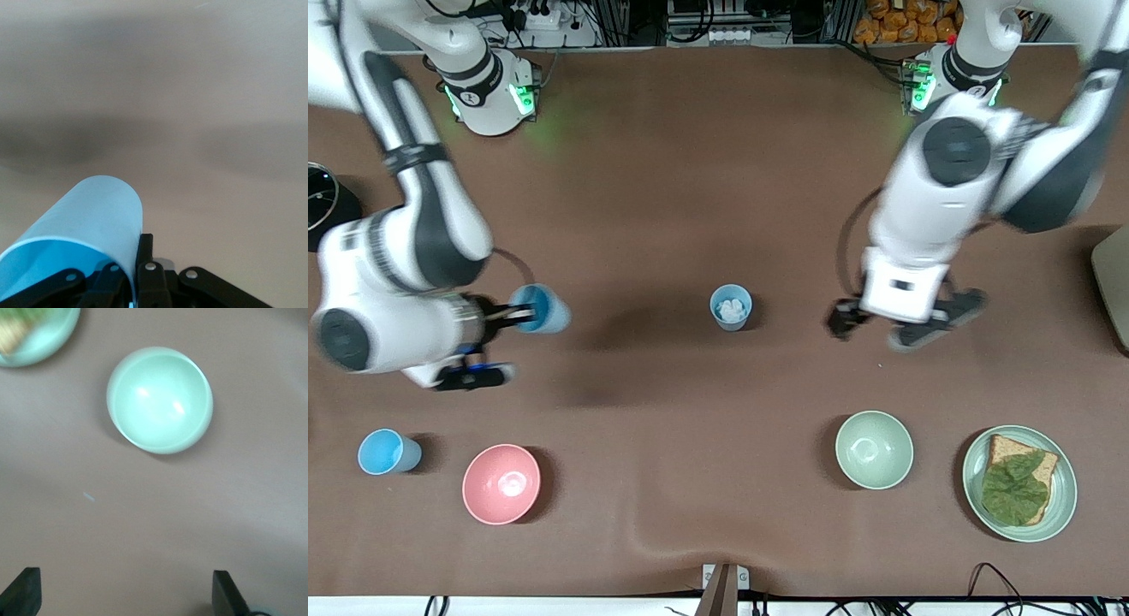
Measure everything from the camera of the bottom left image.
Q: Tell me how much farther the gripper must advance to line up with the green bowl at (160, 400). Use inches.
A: 10.9
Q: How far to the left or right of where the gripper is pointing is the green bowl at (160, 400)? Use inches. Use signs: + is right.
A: +1.2
